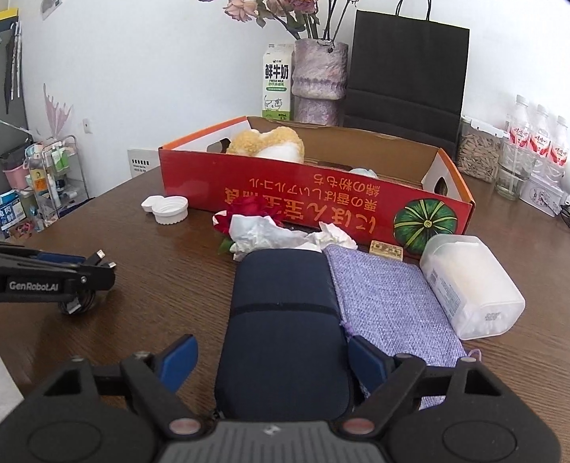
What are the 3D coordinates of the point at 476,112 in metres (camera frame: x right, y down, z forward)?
(0.461, -0.304, 0.565)

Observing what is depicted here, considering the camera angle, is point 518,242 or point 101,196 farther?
point 101,196

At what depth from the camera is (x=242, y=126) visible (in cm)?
47.3

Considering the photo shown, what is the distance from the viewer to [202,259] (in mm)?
255

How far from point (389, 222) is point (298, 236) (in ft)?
0.28

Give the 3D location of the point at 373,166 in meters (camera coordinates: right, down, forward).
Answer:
(0.143, -0.108, 0.458)

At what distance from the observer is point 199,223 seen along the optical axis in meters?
0.31

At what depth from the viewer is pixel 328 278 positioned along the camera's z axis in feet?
0.64

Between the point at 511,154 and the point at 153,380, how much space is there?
2.248 feet

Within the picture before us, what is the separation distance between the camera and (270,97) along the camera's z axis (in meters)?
0.70

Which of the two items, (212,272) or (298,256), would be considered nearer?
(298,256)

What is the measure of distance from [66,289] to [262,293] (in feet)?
0.42

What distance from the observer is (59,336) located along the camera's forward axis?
0.543 ft

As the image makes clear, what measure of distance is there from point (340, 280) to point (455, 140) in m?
0.53

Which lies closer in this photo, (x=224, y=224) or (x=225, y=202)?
(x=224, y=224)

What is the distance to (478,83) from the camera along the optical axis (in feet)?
1.73

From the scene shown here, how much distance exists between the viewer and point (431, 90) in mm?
514
